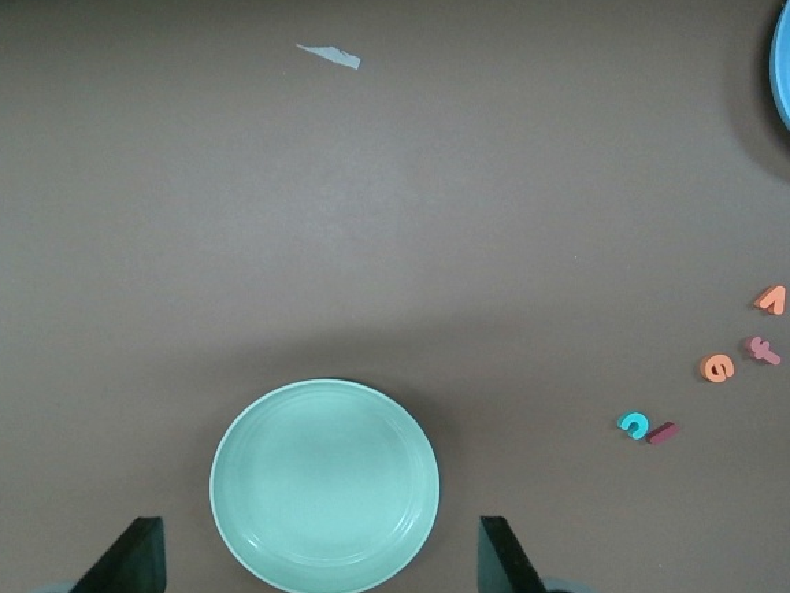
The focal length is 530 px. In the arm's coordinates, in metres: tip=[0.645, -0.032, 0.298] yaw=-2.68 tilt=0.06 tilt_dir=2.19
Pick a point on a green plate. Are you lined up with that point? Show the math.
Green plate: at (326, 485)
Spot straight below the gripper: (341, 348)
Gap right in the image ≈ -0.016 m
Gap up in the image ≈ -0.124 m
Image right, in the arm's axes = (cos(yaw), sin(yaw)) = (cos(-2.68), sin(-2.68)) = (-0.895, -0.445)
Image up, in the arm's axes = (-sin(yaw), cos(yaw)) = (0.445, -0.895)
Move = gap right · image right + gap up · image up = -0.016 · (-0.895, -0.445) + (-0.124) · (0.445, -0.895) = (-0.041, 0.118) m
Goal = tip + move = (0.645, -0.032) + (-0.041, 0.118) = (0.604, 0.086) m
Length of the move = √((-0.041)² + 0.118²) = 0.125 m
Lined up (within 0.02 m)? 0.125 ≥ 0.02, so no
